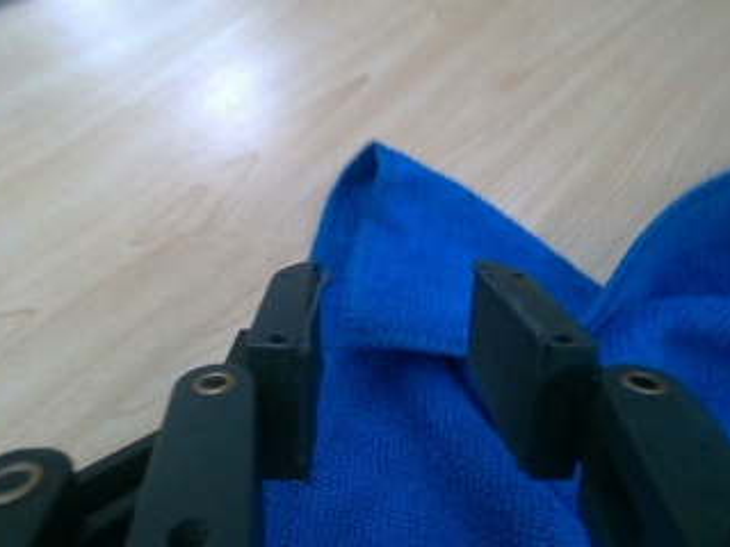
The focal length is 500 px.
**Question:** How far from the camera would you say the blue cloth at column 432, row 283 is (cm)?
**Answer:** approximately 16.3 cm

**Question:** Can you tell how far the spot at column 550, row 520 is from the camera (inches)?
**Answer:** approximately 4.0 in

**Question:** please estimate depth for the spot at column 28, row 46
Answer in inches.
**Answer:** approximately 9.5 in

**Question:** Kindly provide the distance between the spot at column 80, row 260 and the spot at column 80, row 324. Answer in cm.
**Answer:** approximately 2.6 cm

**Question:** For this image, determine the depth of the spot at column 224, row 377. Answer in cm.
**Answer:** approximately 7.0 cm

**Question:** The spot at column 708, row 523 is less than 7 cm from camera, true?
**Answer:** yes

